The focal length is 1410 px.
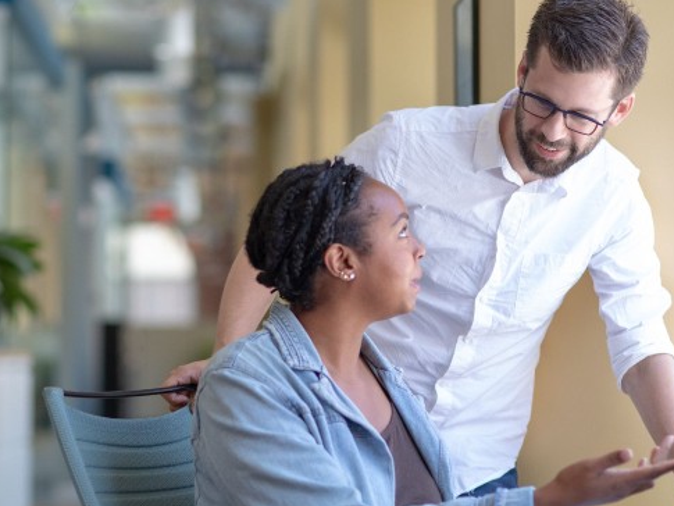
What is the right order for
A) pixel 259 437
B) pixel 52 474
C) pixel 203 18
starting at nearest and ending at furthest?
pixel 259 437 < pixel 52 474 < pixel 203 18

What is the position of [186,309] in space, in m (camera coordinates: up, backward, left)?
(-1.26, -31.42, 3.36)

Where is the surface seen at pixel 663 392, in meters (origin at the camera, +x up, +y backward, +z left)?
(-0.27, -2.72, -0.62)

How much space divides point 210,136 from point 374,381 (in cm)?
1693

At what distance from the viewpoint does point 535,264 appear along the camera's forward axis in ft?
9.15

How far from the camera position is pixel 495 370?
2828 millimetres

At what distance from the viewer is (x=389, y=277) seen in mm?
2204

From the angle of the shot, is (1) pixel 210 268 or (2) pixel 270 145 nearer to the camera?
(2) pixel 270 145

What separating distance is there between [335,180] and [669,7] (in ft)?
4.24

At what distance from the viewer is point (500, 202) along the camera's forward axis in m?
2.78

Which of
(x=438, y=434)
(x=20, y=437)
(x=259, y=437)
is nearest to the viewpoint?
(x=259, y=437)

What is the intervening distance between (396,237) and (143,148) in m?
21.2

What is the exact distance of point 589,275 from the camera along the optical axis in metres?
3.04

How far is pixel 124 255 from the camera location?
22.9m

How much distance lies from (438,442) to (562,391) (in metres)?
0.84

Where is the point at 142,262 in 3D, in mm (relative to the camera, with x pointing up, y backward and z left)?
(-205, -31815, 4416)

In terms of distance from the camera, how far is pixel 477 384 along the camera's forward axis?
280 centimetres

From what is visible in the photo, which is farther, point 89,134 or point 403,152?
point 89,134

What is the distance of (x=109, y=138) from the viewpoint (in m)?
19.4

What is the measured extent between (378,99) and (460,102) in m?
2.12

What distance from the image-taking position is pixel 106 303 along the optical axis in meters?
20.6

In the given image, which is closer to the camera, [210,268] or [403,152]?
[403,152]

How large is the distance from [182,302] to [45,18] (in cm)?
2051
